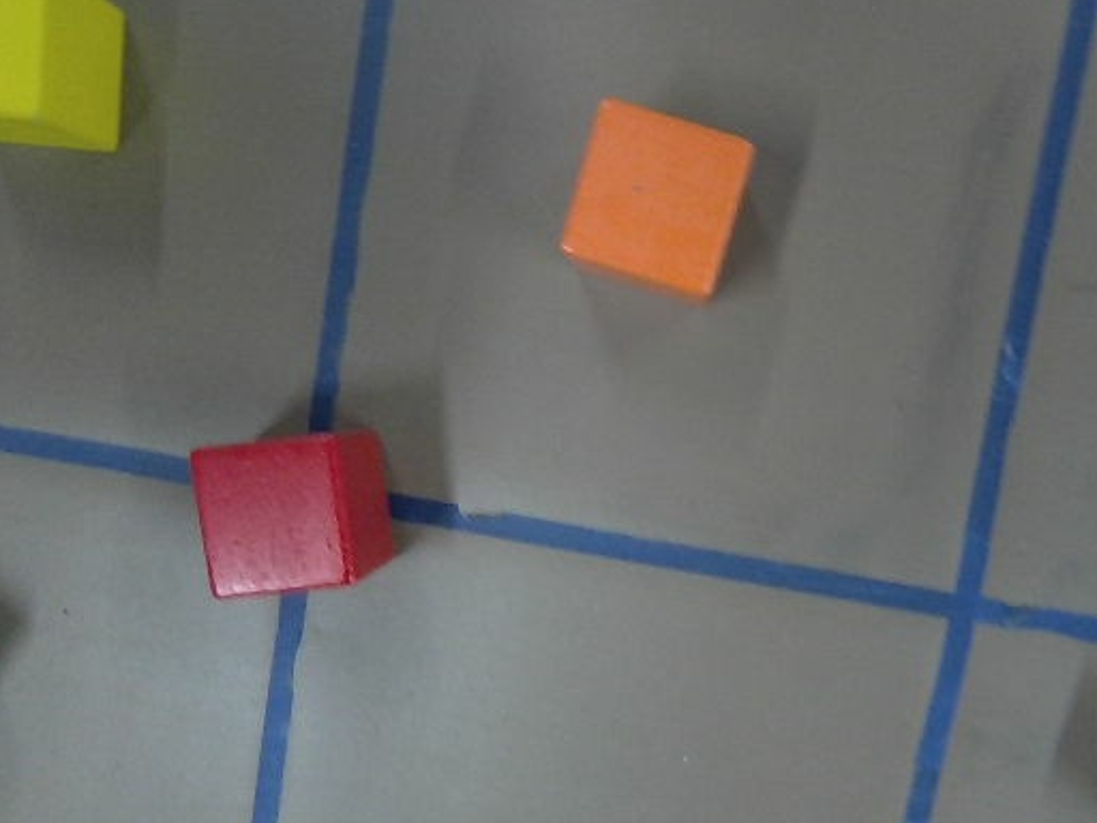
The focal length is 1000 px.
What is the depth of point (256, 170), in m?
0.358
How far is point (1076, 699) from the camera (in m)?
0.372
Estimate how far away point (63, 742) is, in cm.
38.6
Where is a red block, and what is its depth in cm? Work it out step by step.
Position in the image: (292, 509)
Opposite edges: (202, 525), (387, 502)
Span in the image = sqrt((387 - 202)^2 + (525 - 502)^2) = 186 px
Physical span: about 6.3 cm
Distance = focal length * physical span / span in the image = 1000 * 6.3 / 186 = 33.9 cm
